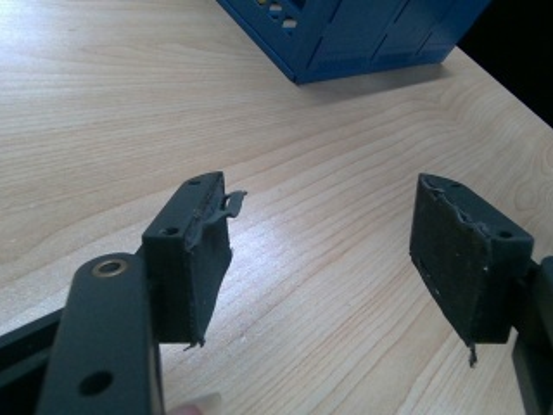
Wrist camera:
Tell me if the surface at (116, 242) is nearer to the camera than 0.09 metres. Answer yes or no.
No
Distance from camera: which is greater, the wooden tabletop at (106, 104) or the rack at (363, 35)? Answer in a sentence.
In terms of distance to the camera, between the wooden tabletop at (106, 104) and the rack at (363, 35) the larger belongs to the rack.
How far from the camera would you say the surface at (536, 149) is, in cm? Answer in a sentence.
The camera sees the surface at (536, 149) at a depth of 38.7 centimetres.
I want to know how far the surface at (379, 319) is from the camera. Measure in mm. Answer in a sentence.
The surface at (379, 319) appears at a camera distance of 182 millimetres.
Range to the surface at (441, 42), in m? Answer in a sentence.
Seen from the camera, the surface at (441, 42) lies at a depth of 0.386 metres.
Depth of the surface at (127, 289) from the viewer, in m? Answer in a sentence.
From the lens, the surface at (127, 289) is about 0.069 metres away.
